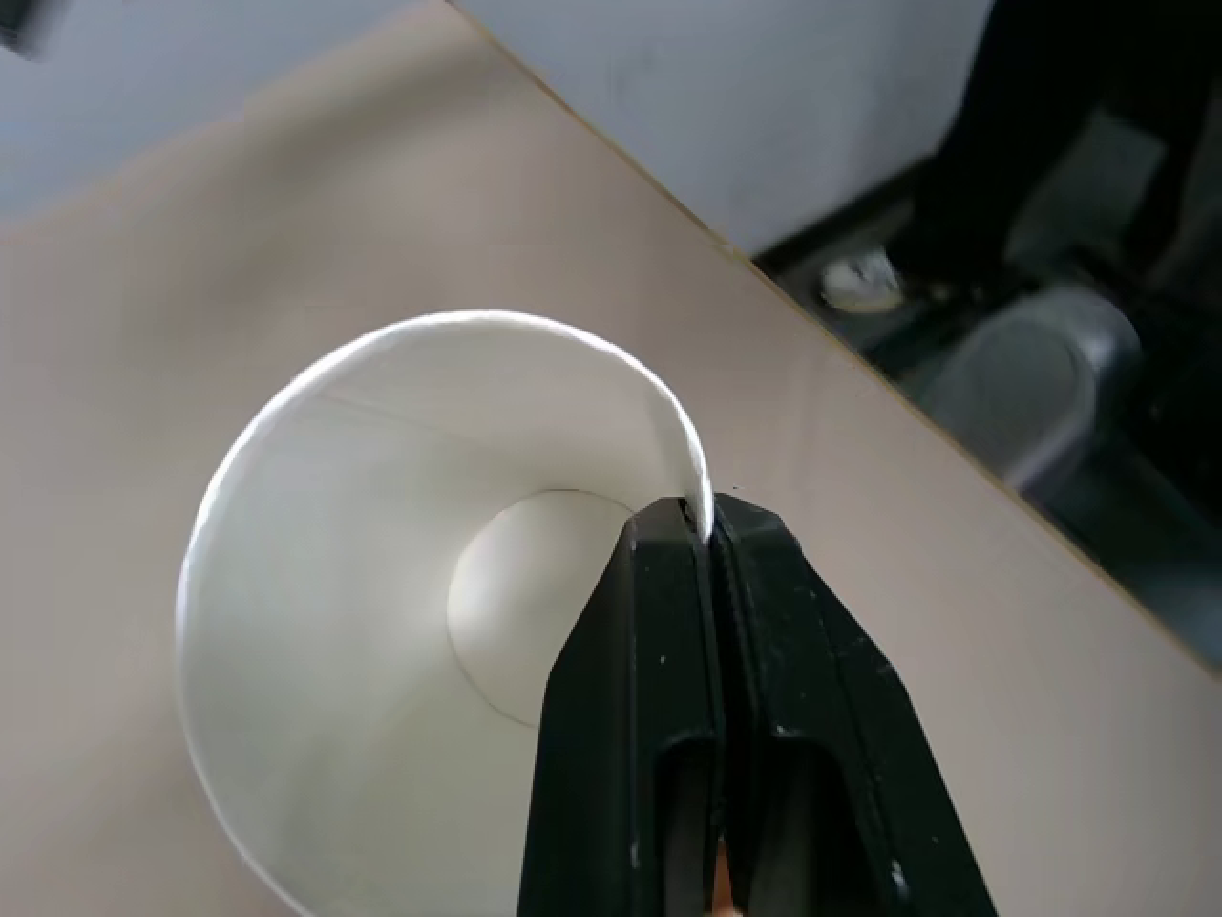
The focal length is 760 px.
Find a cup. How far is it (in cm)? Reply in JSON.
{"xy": [384, 574], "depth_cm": 13.0}
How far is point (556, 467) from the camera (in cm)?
13.9
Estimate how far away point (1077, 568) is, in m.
0.252
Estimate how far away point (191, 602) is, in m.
0.088
